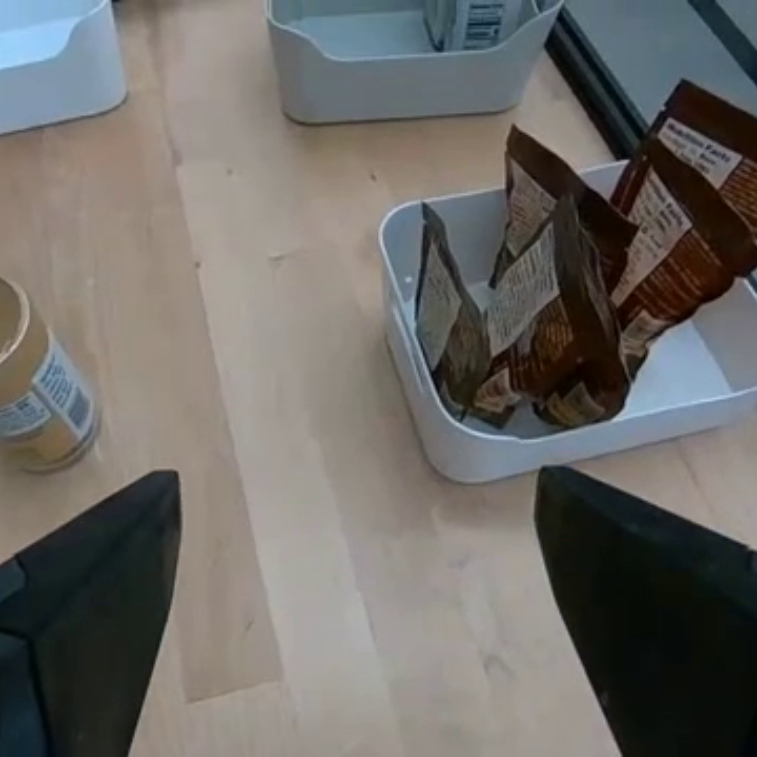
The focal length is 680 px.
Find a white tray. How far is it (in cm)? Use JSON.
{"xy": [364, 72], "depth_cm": 44.7}
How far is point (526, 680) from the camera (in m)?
0.318
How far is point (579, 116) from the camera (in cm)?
49.3
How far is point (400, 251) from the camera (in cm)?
36.8
